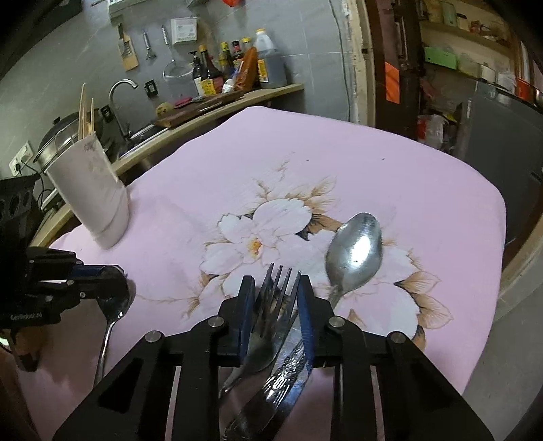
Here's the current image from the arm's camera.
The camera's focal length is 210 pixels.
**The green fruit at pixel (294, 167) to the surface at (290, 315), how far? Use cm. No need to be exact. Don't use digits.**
Green fruit not found.

**Find any cloth and give the pixel.**
(424, 190)

**which of the surface at (227, 183) and the surface at (380, 186) does the camera see from farther away**
The surface at (227, 183).

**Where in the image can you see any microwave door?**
Not in this picture.

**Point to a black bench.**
Black bench not found.

